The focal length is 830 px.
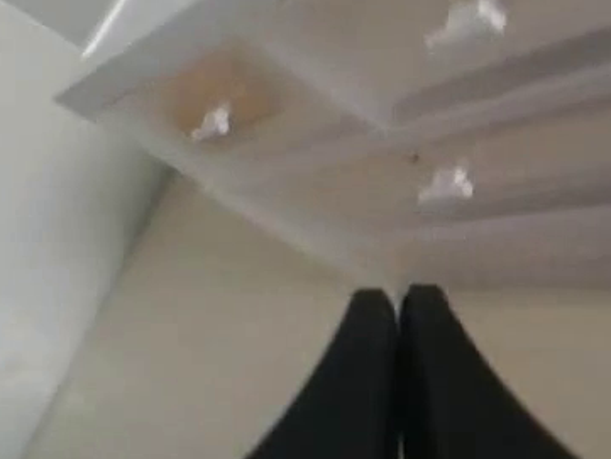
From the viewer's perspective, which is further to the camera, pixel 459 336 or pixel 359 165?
pixel 359 165

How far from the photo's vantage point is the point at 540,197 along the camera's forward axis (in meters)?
0.33

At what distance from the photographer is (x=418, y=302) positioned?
0.369 feet

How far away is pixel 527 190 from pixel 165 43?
0.16 meters

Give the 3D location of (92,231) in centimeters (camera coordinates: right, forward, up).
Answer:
(-24.3, 100.2, 0.0)

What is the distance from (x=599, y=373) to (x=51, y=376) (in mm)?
726

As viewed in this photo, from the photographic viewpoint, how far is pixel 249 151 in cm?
42.1

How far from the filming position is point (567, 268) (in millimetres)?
390

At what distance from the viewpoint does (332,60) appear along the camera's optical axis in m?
0.30

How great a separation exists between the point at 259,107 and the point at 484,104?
12.0cm

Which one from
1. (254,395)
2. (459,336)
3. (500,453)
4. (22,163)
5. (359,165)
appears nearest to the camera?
(500,453)

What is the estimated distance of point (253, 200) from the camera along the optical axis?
1.576 ft

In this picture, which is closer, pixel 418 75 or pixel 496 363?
pixel 418 75

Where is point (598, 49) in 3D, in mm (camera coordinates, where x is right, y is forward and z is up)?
(85, 232, 52)

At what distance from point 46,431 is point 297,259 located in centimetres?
37.4

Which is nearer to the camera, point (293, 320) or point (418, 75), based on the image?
point (418, 75)

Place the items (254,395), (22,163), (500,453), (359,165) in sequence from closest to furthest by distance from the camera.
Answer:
(500,453) < (359,165) < (254,395) < (22,163)

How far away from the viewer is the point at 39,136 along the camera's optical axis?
967 mm

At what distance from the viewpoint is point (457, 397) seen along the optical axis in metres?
0.09

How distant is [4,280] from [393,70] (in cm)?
74.8

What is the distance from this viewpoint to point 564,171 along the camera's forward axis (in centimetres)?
30.7

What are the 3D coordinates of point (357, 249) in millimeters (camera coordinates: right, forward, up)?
(30, 482, -12)

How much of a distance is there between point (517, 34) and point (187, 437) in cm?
48.1
